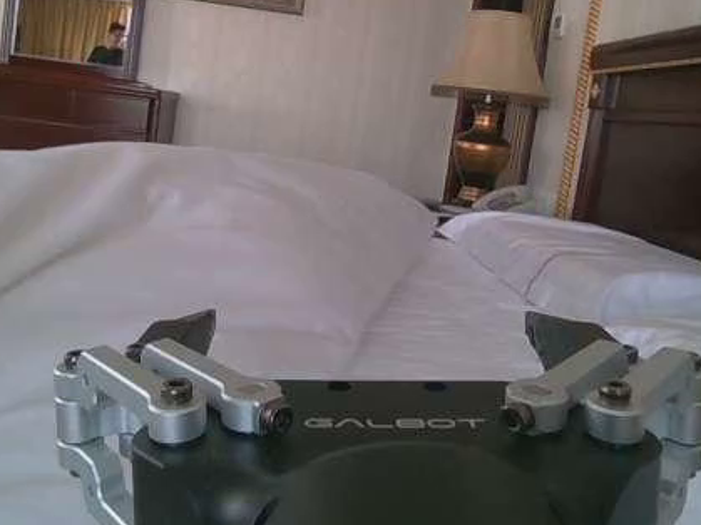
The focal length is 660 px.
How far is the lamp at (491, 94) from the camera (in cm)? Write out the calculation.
Actual size ≈ 58.2 cm
Edge pixels: (478, 10), (504, 168)
Size in pixels = √((504 − 478)² + (168 − 10)²) = 160 px
Depth = focal length × actual size / size in pixels = 660 × 58.2 / 160 = 240.1 cm
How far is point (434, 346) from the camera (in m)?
0.91
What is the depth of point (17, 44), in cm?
341.8
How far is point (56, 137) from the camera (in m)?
3.08
